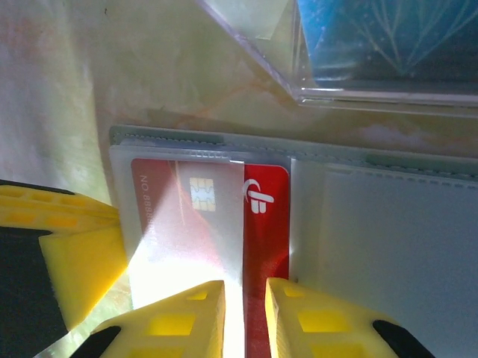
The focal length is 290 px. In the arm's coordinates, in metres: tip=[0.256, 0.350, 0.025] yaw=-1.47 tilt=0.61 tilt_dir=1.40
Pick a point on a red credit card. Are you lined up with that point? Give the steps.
Red credit card: pixel (266, 189)
Spot straight below the gripper: (251, 288)
Error right in the image ≈ 0.006 m
Error up in the image ≈ 0.035 m
Image right, in the arm's axes = (cos(yaw), sin(yaw)) = (cos(-1.47), sin(-1.47)) = (0.101, -0.995)
Image up, in the arm's axes = (-sin(yaw), cos(yaw)) = (0.995, 0.101)
Move = error right · image right + error up · image up = 0.006 · (0.101, -0.995) + 0.035 · (0.995, 0.101) = (0.035, -0.002) m
Target = tip + move = (0.256, 0.350) + (0.035, -0.002) = (0.291, 0.348) m
Distance to move = √(0.035² + (-0.002)²) = 0.035 m
Lined up (within 0.02 m)? 0.035 ≥ 0.02, so no
